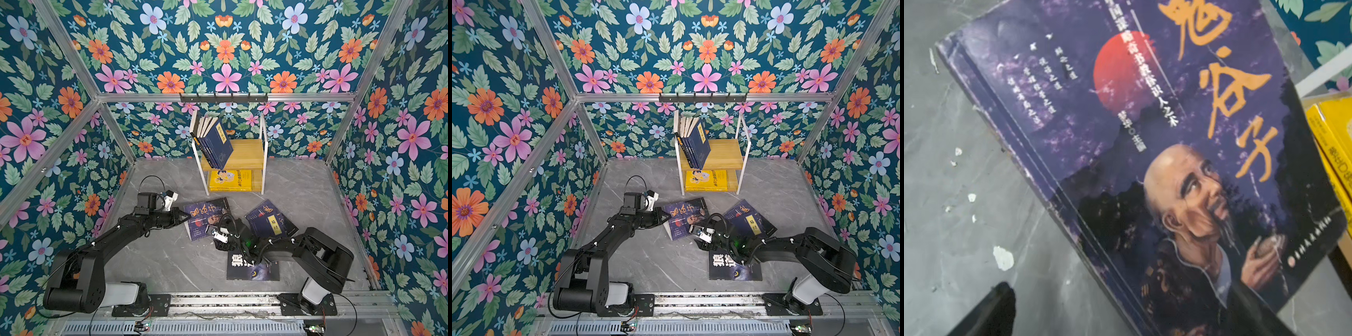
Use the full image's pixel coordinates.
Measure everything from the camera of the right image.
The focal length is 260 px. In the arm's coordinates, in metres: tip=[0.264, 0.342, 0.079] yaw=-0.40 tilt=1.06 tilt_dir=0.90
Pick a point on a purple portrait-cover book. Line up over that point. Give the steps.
Purple portrait-cover book: at (1131, 120)
Where the gripper would land: (1062, 299)
Offset right in the picture: about 0.007 m
Offset up in the picture: about 0.070 m
Picture right, in the arm's axes = (cos(yaw), sin(yaw)) = (cos(-0.40), sin(-0.40)) = (0.921, -0.389)
Picture up, in the arm's axes = (-sin(yaw), cos(yaw)) = (0.389, 0.921)
Move = offset right * picture right + offset up * picture up = 0.007 * (0.921, -0.389) + 0.070 * (0.389, 0.921) = (0.034, 0.062) m
New position = tip + move = (0.264, 0.342) + (0.034, 0.062) = (0.298, 0.404) m
Length of the move = sqrt(0.034^2 + 0.062^2) = 0.071 m
Lined up already (within 0.02 m)? 0.071 >= 0.02, so no
